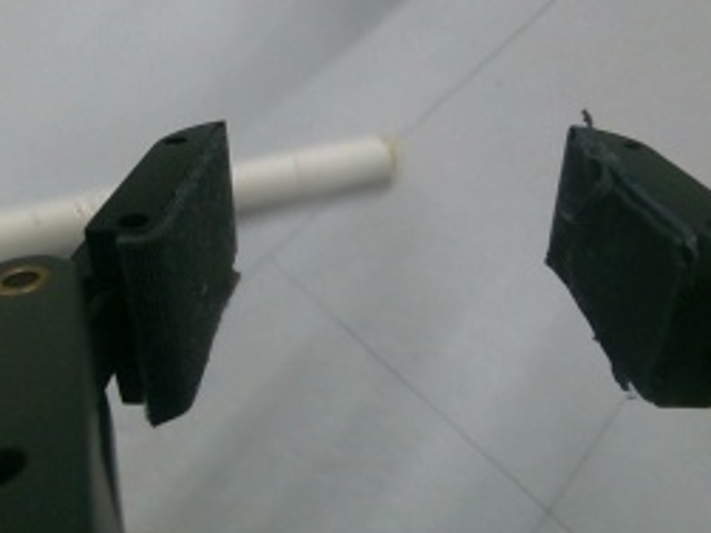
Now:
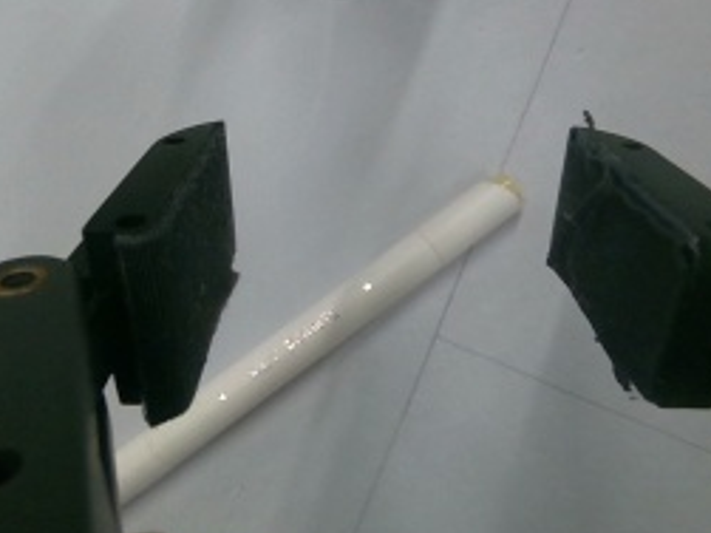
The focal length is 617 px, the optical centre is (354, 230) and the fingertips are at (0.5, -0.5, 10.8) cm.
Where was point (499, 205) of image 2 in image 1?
[375, 156]
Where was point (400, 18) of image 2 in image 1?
[357, 6]
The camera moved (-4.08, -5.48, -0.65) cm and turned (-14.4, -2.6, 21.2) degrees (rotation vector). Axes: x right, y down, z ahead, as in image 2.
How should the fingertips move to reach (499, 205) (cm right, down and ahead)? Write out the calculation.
Match in image 1: (375, 156)
Lens distortion: small
With the camera's turn undone = (375, 156) rotated by (14.4, 2.6, -21.2) degrees = (345, -15)
Disparity in y = -15 - 205 = -220 px
Pixels from centre = -15 - 230 = -245 px
Depth = (focal length * move down - pixels from centre * move ahead) / disparity = (617 * (-5.48) - (-245) * (-0.65)) / (-220) = (-3381.16 - 159.25) / (-220) = -3540.41 / (-220) = 16.1 cm
Right of the camera = (x - centre x) * depth / focal length = (499 - 354) * 16.1 / 617 = 3.8 cm
Down from the camera = (y - centre y) * depth / focal length = (205 - 230) * 16.1 / 617 = -0.7 cm
Offset = (right, down, depth) - fingertips = (3.8, -0.7, 16.1) - (0.5, -0.5, 10.8) = (3.3, -0.2, 5.3) cm
Is that point where the fingertips would close? no
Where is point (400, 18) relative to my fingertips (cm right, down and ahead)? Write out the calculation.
Match in image 1: (357, 6)
Lens distortion: small
With the camera's turn undone = (357, 6) rotated by (14.4, 2.6, -21.2) degrees = (264, -176)
Disparity in y = -176 - 18 = -194 px
Pixels from centre = -176 - 230 = -406 px
Depth = (focal length * move down - pixels from centre * move ahead) / disparity = (617 * (-5.48) - (-406) * (-0.65)) / (-194) = (-3381.16 - 263.9) / (-194) = -3645.06 / (-194) = 18.8 cm
Right of the camera = (x - centre x) * depth / focal length = (400 - 354) * 18.8 / 617 = 1.4 cm
Down from the camera = (y - centre y) * depth / focal length = (18 - 230) * 18.8 / 617 = -6.5 cm
Offset = (right, down, depth) - fingertips = (1.4, -6.5, 18.8) - (0.5, -0.5, 10.8) = (0.9, -6.0, 8.0) cm
Is that point where the fingertips would close? no
